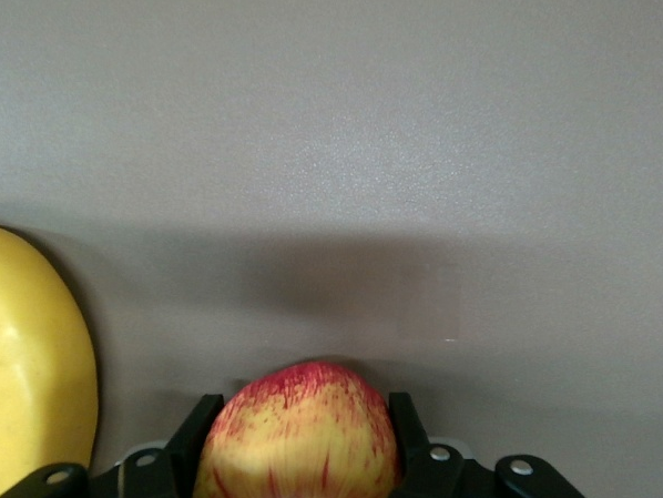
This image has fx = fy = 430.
Locate the apple with one point. Answer: (298, 439)
depth of the point at (14, 406)
A rough figure will do. Say it as you would aloud. Answer: Fourteen centimetres
